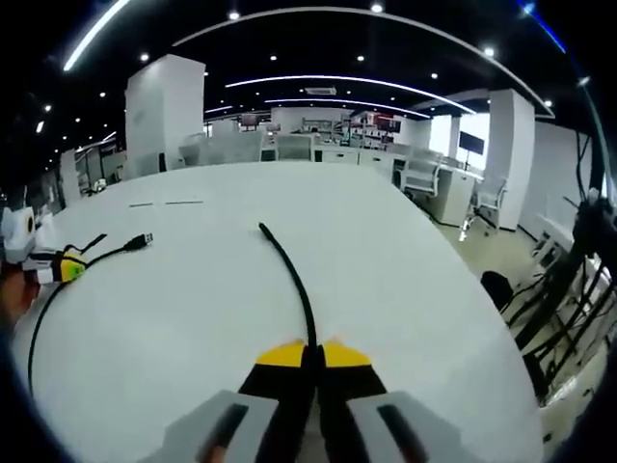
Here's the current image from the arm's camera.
I need the actual distance from point (x=431, y=354) to point (x=476, y=294), not the on-screen one.
1. 46 mm
2. 70 mm
3. 164 mm
4. 107 mm
Answer: 4. 107 mm
I need the actual distance from point (x=444, y=373) to point (x=381, y=202), not the on-screen one.
1. 216 mm
2. 994 mm
3. 598 mm
4. 359 mm
Answer: 4. 359 mm
I need the actual distance from point (x=290, y=220) to point (x=411, y=130), not the on-screen one.
1. 15760 mm
2. 7175 mm
Answer: 2. 7175 mm
the depth at point (x=476, y=294)?
1. 160 mm
2. 39 mm
3. 63 mm
4. 100 mm
Answer: 1. 160 mm
Point (x=444, y=373) is how far from the camera?
1. 174 mm
2. 96 mm
Answer: 2. 96 mm
Nearer to camera: point (x=401, y=282), or point (x=431, y=354)?
1. point (x=431, y=354)
2. point (x=401, y=282)
Answer: 1. point (x=431, y=354)
